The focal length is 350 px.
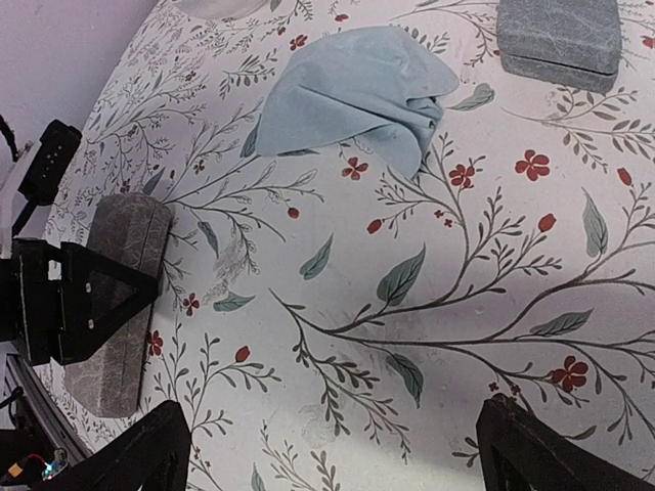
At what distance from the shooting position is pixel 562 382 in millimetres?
114

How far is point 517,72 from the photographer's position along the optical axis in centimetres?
15.4

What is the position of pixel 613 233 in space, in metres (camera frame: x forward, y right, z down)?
(0.119, 0.126, -0.004)

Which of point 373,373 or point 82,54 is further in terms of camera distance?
point 82,54

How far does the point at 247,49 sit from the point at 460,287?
26.3cm

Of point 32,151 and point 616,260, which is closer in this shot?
point 616,260

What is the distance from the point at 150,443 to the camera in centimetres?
7.3

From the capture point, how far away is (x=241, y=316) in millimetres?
192

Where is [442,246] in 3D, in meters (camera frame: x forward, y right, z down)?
(0.154, 0.052, 0.001)

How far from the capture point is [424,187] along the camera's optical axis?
0.17 meters

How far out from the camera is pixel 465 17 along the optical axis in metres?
0.18

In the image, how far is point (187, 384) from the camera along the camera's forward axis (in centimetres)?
19.6

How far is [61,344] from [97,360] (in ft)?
0.16

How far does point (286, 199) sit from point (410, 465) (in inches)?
6.10

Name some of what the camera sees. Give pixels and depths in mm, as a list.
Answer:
- blue-grey case (558, 36): 118 mm
- light blue cloth (358, 97): 188 mm

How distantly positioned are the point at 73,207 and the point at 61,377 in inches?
8.11

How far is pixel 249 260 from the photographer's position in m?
0.20

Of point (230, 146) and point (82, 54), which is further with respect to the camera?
point (82, 54)
